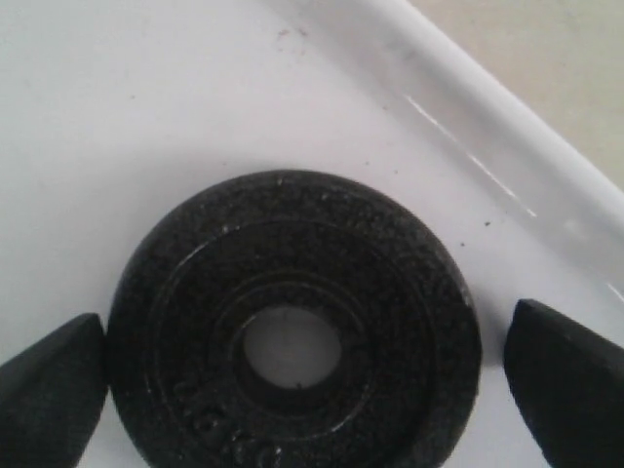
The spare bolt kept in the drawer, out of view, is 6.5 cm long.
Question: What distance is the tray at 146,97 from the camera at?
Answer: 12.5 cm

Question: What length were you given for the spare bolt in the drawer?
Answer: 6.5 cm

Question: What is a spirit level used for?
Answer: It is used to check whether a surface is perfectly horizontal or vertical.

Question: How far does the spot at pixel 405,98 lie from the point of view of this shot?
Answer: 12.1 cm

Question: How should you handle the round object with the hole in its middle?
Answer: Grip its outer rim firmly; it may be heavy

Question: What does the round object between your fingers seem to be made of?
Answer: Painted metal, probably cast iron

Question: How far away does the plate at 391,264 sit from the point where this was shot?
Answer: 11.5 cm

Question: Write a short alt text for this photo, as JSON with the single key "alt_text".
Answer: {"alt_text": "A black ring-shaped disc on a white surface with a raised edge, between two dark gripper fingers"}

